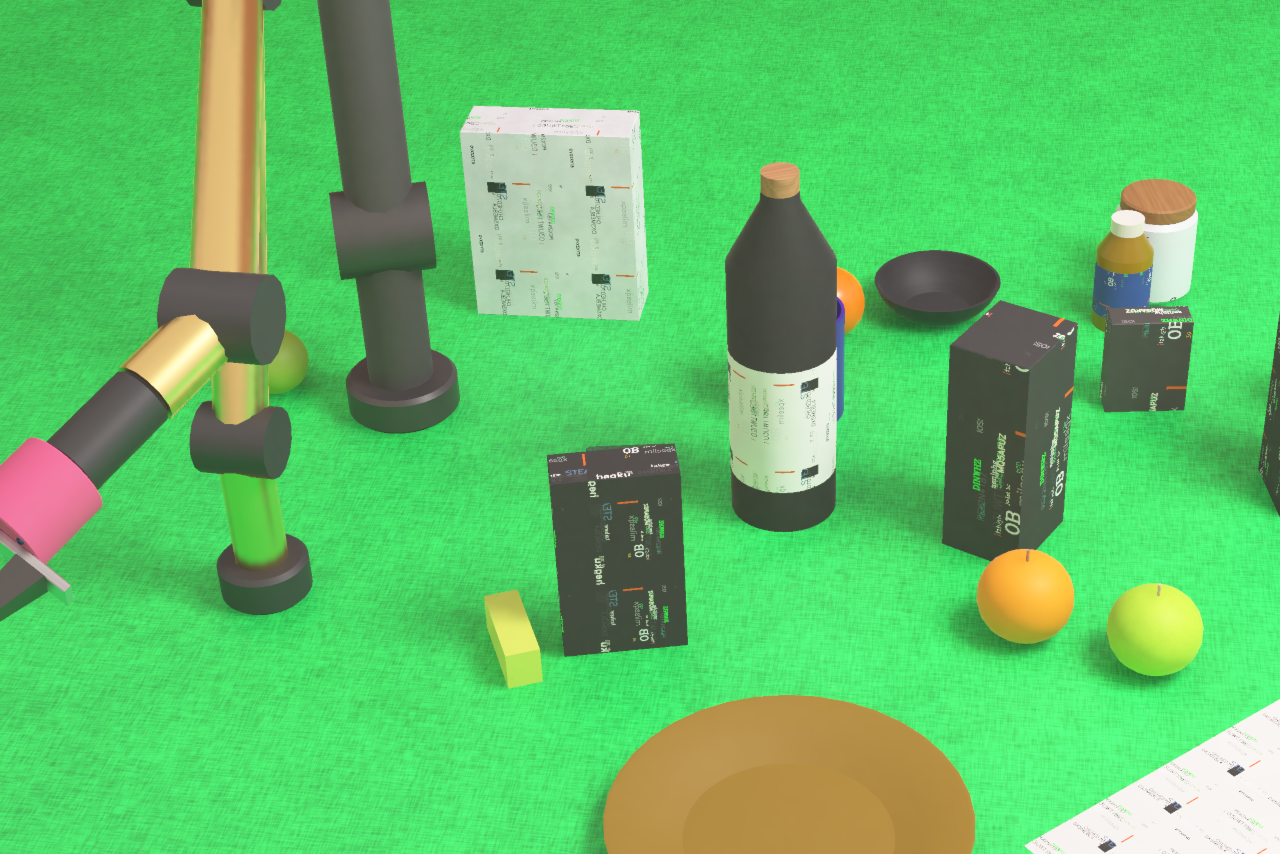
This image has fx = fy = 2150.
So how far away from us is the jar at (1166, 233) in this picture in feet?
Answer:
6.6 feet
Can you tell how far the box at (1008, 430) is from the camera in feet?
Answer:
5.5 feet
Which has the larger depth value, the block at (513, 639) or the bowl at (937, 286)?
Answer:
The bowl
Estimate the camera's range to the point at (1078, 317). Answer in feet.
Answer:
6.7 feet
